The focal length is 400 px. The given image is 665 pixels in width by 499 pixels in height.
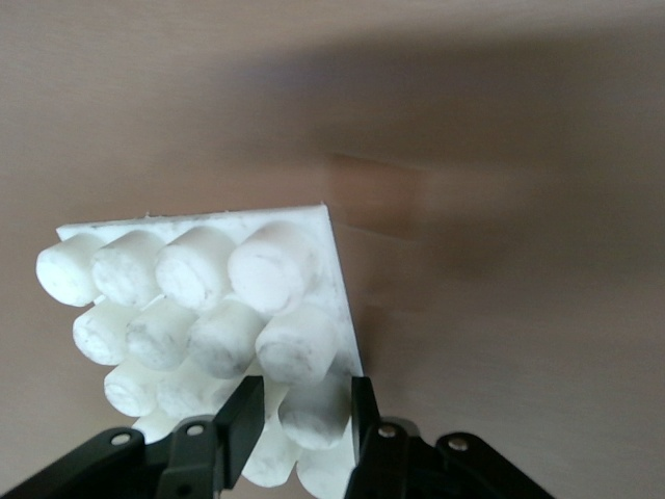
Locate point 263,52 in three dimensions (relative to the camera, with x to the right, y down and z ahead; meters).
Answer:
(-0.021, -0.057, 0.115)

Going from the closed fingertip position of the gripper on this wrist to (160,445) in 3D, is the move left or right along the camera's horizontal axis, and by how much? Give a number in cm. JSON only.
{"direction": "left", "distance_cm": 4.0}

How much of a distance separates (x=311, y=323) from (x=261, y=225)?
0.036m

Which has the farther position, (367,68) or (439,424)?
(439,424)

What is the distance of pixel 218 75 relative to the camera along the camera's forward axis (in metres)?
0.123

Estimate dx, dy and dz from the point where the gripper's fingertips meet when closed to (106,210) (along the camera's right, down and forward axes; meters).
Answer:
(-0.083, -0.076, 0.000)

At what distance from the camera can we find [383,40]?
104 millimetres

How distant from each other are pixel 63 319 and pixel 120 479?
0.484 feet

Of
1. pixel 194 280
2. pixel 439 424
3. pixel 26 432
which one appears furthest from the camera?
pixel 26 432

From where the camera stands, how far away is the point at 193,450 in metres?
0.108

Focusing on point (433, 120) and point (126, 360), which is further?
point (126, 360)

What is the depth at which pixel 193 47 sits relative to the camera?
0.121m

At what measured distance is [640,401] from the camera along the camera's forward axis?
126 mm

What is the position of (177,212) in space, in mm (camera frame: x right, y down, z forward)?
(-60, -15, 152)

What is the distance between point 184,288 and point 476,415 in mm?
116

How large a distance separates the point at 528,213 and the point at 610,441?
89 mm

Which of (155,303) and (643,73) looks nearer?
(643,73)

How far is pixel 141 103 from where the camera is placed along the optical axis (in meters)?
0.136

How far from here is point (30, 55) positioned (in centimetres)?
14.2

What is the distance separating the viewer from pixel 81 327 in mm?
155

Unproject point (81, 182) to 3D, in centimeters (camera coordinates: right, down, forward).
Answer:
(-10.3, -2.8, 16.2)

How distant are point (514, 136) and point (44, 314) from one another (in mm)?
243

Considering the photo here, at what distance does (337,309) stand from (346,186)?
42mm

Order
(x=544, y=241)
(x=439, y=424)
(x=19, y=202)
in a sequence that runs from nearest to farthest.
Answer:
(x=544, y=241) < (x=439, y=424) < (x=19, y=202)

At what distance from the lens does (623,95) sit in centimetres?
9.2

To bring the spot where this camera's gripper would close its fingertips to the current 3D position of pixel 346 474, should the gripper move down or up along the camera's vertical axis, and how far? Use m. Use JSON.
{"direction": "down", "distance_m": 0.026}

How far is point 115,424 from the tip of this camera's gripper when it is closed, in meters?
0.154
